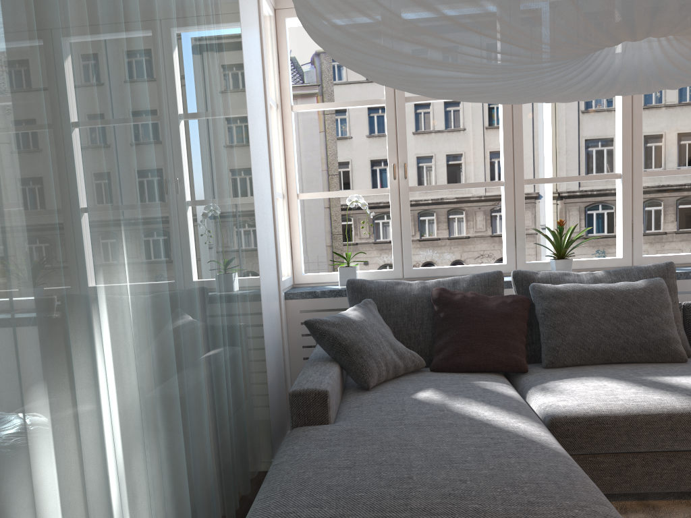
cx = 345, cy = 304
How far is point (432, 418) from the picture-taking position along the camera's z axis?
7.06ft

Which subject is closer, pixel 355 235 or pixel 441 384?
pixel 441 384

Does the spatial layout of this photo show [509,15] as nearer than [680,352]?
Yes

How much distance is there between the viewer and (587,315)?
9.32 feet

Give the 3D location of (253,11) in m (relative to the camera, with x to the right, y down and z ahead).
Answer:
(-0.46, -1.45, 2.96)

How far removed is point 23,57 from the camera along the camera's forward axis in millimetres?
1016

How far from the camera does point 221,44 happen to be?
2319 mm

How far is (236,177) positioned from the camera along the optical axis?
8.04 feet

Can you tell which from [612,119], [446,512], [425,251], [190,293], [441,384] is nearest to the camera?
[446,512]

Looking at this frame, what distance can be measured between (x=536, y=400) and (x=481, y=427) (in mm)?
520

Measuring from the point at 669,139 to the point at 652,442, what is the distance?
51960 mm

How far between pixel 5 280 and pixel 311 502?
0.94m

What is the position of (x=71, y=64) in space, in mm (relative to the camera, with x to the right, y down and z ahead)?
(-538, -471, 1174)

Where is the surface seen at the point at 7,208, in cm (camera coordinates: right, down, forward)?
(-54, -15, 95)

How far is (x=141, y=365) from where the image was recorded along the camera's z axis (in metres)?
1.43

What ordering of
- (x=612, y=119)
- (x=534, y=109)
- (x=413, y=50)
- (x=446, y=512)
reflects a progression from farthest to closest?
1. (x=534, y=109)
2. (x=612, y=119)
3. (x=446, y=512)
4. (x=413, y=50)

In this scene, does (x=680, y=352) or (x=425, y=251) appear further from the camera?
(x=425, y=251)

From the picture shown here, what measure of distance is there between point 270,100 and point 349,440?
2.15 metres

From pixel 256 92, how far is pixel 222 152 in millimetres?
839

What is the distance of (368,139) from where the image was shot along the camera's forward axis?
59.3 m

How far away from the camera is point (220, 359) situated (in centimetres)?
209

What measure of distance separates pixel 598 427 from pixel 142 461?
1616 mm

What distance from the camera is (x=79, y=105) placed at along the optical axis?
3.92ft
